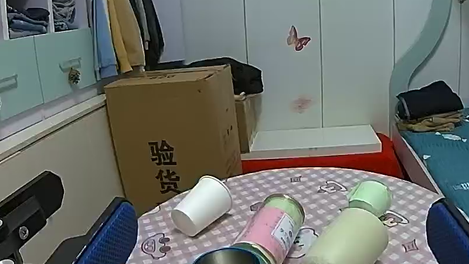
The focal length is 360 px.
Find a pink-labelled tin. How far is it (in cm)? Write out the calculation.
Position in the image: (274, 234)
Edge pixels: (249, 220), (291, 249)
Apparent size = sqrt((291 - 249)^2 + (249 - 220)^2) = 51 px
Actual size ≈ 6.5 cm
Distance = focal length * actual size / apparent size = 360 * 6.5 / 51 = 45.9 cm
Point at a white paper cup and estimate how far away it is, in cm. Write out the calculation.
Position in the image: (201, 205)
Edge pixels: (187, 192), (215, 220)
Apparent size = sqrt((215 - 187)^2 + (220 - 192)^2) = 40 px
Actual size ≈ 6.2 cm
Distance = focal length * actual size / apparent size = 360 * 6.2 / 40 = 55.8 cm
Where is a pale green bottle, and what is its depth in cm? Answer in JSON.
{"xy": [347, 249], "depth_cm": 37.4}
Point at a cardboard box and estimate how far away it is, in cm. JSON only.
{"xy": [177, 129], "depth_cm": 125.9}
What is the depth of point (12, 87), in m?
0.891
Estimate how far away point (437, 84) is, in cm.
172.0
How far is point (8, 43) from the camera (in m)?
0.870
